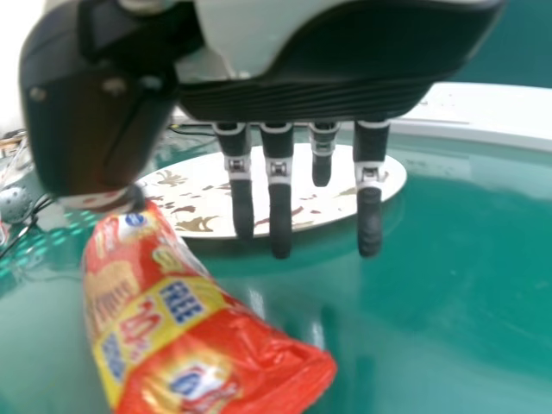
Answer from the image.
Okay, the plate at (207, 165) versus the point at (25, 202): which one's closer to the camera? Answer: The point at (25, 202)
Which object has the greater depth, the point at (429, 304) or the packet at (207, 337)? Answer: The point at (429, 304)
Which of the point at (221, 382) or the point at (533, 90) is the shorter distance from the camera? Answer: The point at (221, 382)
